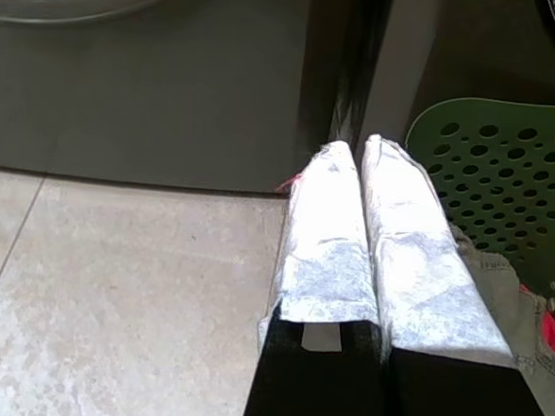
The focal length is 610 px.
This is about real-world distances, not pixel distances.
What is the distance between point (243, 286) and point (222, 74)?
28.5 cm

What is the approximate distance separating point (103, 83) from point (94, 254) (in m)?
0.241

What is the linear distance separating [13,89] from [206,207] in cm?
29.0

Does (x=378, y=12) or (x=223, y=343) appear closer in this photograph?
(x=378, y=12)

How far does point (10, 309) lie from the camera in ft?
2.546

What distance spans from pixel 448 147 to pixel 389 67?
0.104m

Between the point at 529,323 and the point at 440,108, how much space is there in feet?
0.927

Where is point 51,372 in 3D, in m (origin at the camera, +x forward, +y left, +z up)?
(0.738, 0.265, -0.193)

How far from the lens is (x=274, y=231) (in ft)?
2.794

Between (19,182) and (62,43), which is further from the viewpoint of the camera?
(19,182)

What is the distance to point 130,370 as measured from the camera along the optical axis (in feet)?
2.437

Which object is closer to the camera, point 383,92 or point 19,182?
point 383,92

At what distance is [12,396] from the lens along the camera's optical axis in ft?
2.366

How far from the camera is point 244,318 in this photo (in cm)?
78.4

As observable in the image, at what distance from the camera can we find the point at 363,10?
2.046ft

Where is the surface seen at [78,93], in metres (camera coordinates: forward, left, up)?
(0.715, 0.230, 0.133)

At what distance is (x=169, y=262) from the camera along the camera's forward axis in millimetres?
820

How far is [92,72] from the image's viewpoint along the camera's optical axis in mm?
686

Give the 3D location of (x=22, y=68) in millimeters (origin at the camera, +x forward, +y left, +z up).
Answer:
(691, 285, 157)

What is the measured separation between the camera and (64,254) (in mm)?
819

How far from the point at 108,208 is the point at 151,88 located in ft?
0.752
